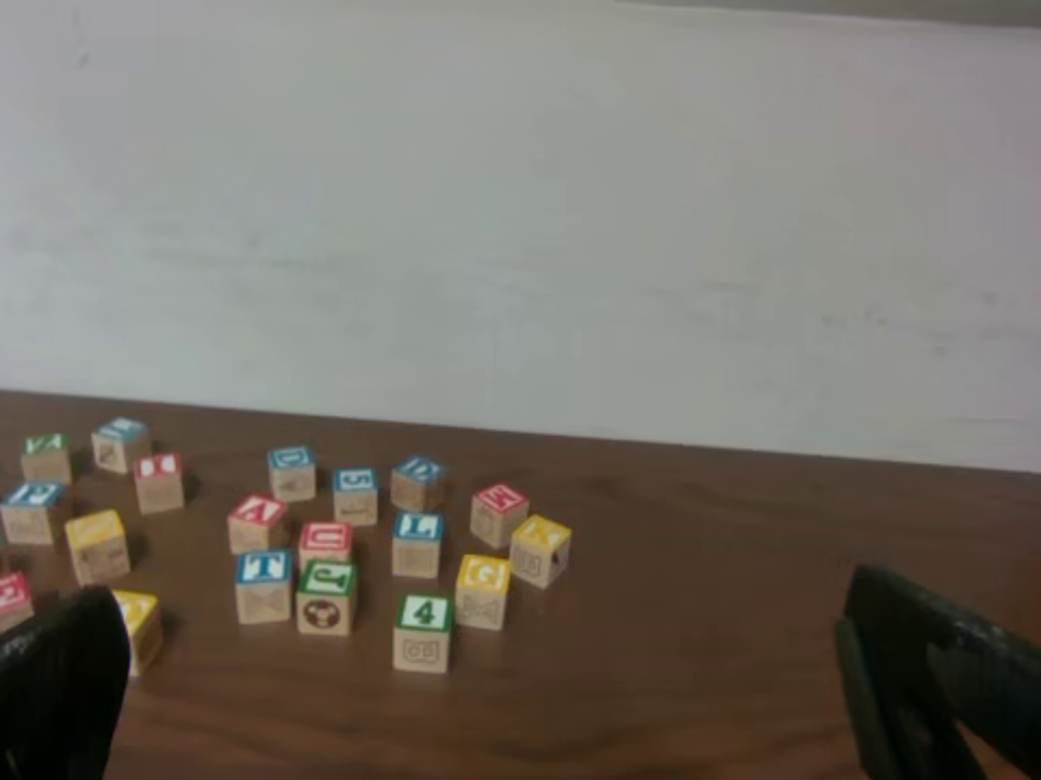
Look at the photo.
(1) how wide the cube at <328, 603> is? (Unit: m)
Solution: approximately 0.034 m
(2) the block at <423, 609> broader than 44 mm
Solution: nope
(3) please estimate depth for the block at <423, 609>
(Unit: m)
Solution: approximately 0.394 m
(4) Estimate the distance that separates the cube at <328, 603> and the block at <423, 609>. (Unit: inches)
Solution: approximately 2.2 in
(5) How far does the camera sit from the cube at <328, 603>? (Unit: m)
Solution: approximately 0.401 m
